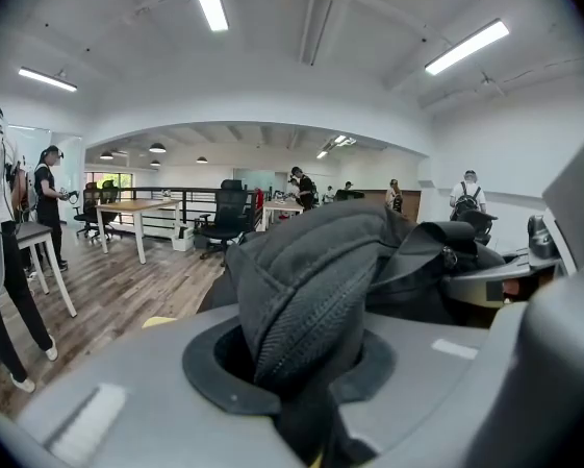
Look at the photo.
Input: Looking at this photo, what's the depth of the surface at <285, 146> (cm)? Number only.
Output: 482
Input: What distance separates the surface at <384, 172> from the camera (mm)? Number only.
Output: 4493
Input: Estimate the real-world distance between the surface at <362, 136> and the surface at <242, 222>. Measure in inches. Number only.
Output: 104
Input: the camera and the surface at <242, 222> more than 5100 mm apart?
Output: No
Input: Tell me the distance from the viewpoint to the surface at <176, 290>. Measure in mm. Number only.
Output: 1408
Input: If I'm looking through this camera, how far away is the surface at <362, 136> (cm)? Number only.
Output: 245
